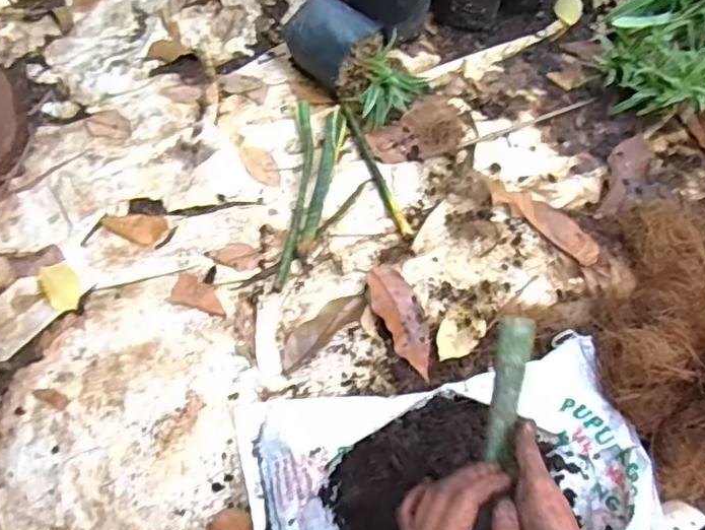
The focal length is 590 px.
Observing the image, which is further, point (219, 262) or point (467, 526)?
point (219, 262)

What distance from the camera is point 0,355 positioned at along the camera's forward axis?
72.3 centimetres

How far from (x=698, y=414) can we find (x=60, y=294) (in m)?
0.767

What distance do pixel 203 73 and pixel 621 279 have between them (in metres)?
0.693

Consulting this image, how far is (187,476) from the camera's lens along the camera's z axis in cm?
67.6

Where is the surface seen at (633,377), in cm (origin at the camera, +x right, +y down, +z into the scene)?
(31.1, 12.4, 65.1)

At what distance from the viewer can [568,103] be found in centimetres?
94.6

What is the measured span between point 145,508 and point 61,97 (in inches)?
24.47

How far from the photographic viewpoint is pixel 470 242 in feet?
2.690

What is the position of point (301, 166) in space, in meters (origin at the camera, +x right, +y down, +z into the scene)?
(-0.075, -0.146, 0.869)

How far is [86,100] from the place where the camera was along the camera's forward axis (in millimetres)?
909

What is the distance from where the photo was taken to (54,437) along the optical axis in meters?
0.696

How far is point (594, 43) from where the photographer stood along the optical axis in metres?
0.953

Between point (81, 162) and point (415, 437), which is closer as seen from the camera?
point (415, 437)

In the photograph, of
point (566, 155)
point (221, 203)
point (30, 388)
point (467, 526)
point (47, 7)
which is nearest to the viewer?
point (467, 526)

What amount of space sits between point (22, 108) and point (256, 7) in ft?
1.332

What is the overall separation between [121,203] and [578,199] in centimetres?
65.2

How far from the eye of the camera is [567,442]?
700 mm

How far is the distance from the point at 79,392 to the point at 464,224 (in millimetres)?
540

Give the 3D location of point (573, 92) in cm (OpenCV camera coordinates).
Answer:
(36.0, -28.0, 95.1)

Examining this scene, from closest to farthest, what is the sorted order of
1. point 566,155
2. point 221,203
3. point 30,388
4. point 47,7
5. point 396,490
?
1. point 396,490
2. point 30,388
3. point 221,203
4. point 566,155
5. point 47,7

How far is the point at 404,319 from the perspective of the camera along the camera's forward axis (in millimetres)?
770

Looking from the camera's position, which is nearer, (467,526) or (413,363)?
(467,526)
